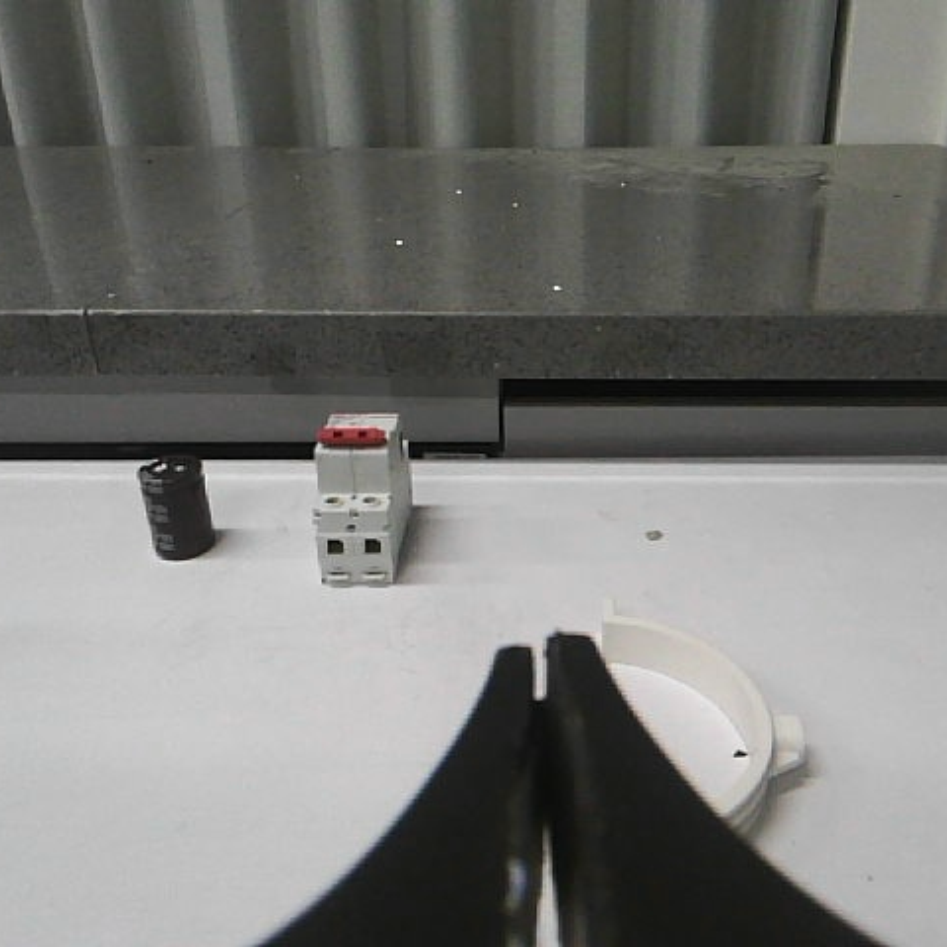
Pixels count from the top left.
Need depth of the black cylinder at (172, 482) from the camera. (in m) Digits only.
0.475
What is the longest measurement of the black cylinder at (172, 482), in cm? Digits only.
5.1
